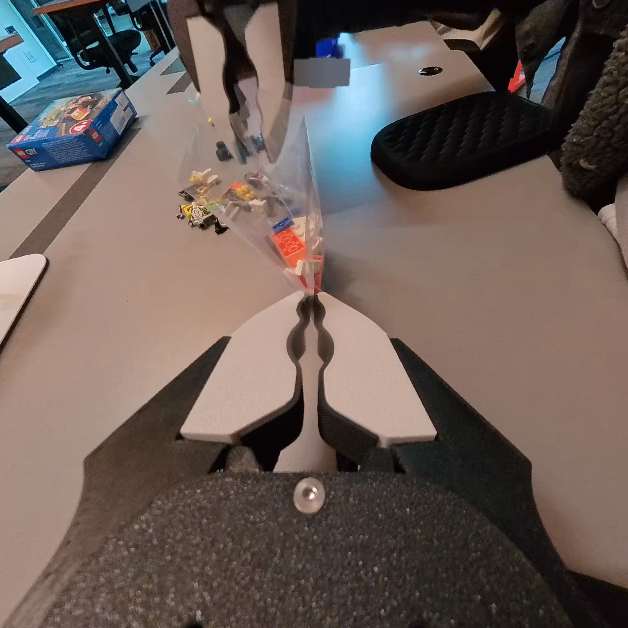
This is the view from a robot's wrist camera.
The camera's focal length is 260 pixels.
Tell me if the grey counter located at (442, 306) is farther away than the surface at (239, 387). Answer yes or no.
Yes
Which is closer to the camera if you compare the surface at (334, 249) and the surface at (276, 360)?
surface at (276, 360)
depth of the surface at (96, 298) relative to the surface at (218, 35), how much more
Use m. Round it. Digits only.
0.07
